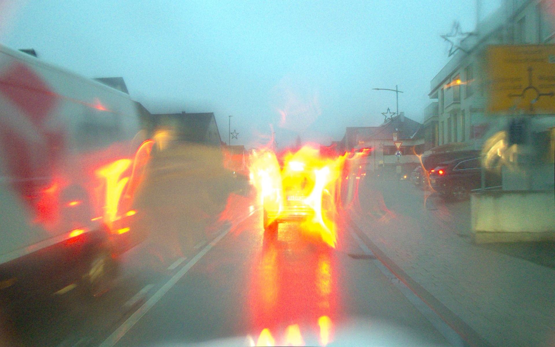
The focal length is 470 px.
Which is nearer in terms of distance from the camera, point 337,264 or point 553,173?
point 337,264

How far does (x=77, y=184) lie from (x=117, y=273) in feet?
5.04

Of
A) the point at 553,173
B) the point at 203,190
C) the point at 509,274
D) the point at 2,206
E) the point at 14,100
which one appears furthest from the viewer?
the point at 203,190

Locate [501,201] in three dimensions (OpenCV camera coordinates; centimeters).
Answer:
(442, 59, 939)

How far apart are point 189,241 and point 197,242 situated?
7.8 inches

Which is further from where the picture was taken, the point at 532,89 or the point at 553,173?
the point at 553,173

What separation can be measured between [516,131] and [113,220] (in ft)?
82.2

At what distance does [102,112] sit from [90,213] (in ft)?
4.36

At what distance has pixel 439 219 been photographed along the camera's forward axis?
1360cm

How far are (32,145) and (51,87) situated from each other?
0.76 metres

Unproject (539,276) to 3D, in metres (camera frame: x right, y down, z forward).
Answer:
(3.52, 1.38, 6.38)

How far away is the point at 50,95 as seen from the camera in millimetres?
4562

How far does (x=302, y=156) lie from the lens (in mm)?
11280

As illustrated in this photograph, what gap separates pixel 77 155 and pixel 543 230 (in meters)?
8.71

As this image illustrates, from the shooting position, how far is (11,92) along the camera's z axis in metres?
3.91

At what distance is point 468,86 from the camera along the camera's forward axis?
33.6 feet

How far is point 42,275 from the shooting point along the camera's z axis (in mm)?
4026

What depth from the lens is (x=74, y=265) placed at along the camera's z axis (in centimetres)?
470

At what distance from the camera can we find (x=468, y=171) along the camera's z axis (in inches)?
405

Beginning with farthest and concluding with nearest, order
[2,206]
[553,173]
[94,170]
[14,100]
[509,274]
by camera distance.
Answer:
[553,173]
[509,274]
[94,170]
[14,100]
[2,206]

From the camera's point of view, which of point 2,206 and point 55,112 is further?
point 55,112

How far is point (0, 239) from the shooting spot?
140 inches

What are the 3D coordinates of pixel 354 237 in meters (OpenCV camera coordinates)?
(1.71, 1.51, 11.09)
